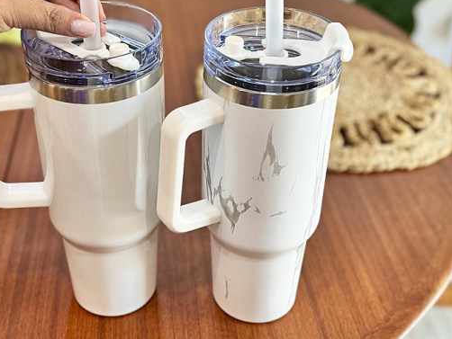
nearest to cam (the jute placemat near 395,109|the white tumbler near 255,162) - the white tumbler
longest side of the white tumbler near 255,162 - 21.0 cm
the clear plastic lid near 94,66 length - 9.0 cm
